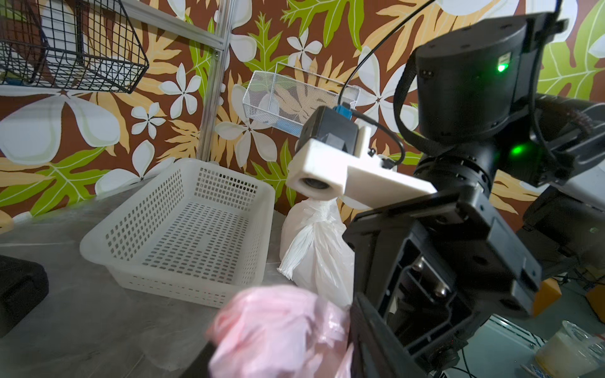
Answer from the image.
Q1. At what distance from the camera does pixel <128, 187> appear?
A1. 0.567 metres

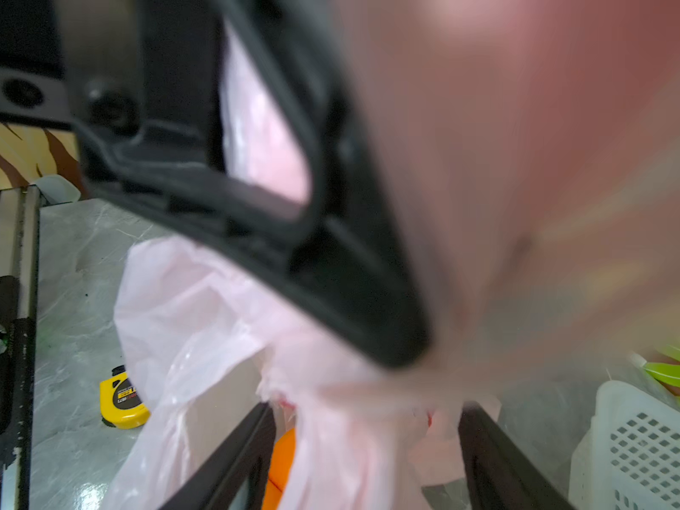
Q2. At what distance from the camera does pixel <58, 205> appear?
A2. 0.520 metres

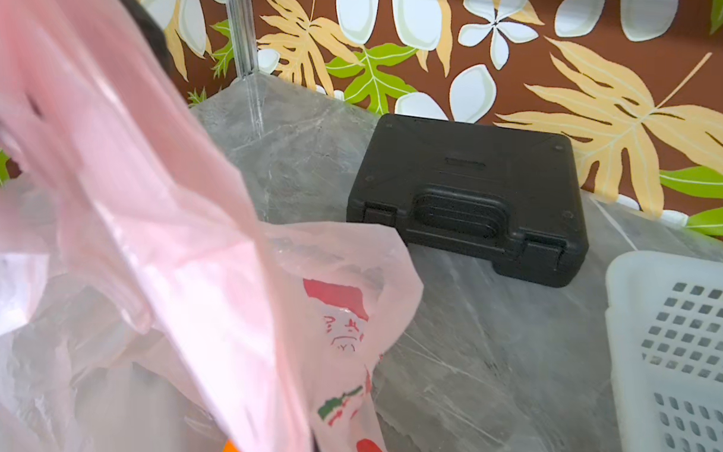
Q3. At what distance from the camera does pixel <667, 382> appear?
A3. 0.393 metres

